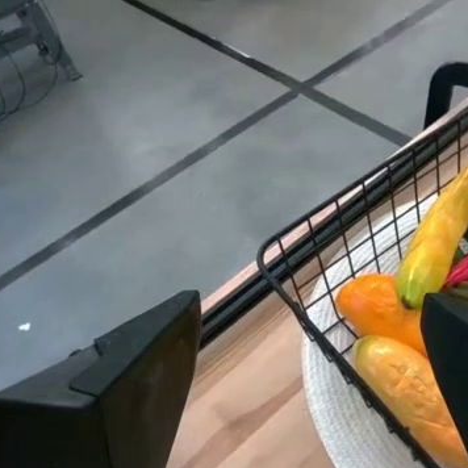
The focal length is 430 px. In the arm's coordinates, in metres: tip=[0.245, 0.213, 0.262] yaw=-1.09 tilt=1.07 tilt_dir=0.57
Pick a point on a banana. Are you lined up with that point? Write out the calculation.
Banana: at (456, 214)
Where the gripper would land if lowered vertically: below the picture
Gap right in the picture ≈ 0.112 m
Gap up in the picture ≈ 0.202 m
Picture right, in the arm's axes = (cos(yaw), sin(yaw)) = (cos(-1.09), sin(-1.09)) = (0.462, -0.887)
Picture up, in the arm's axes = (-sin(yaw), cos(yaw)) = (0.887, 0.462)
Move = gap right × picture right + gap up × picture up = 0.112 × (0.462, -0.887) + 0.202 × (0.887, 0.462) = (0.231, -0.006) m
Goal = tip + move = (0.245, 0.213) + (0.231, -0.006) = (0.476, 0.207) m
Length of the move = √(0.231² + (-0.006)²) = 0.231 m
Lined up (within 0.02 m)? 0.231 ≥ 0.02, so no
